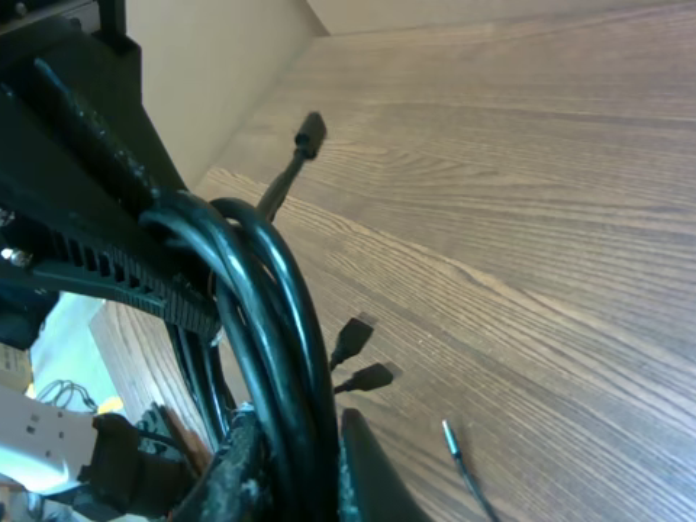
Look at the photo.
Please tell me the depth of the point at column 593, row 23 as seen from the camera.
59cm
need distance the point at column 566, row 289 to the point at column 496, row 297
6cm
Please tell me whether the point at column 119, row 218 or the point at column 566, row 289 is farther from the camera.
The point at column 566, row 289
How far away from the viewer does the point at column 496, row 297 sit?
46cm
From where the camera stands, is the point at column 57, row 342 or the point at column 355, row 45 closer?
The point at column 355, row 45
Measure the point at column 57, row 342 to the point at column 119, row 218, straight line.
308cm
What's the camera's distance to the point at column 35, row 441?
39cm
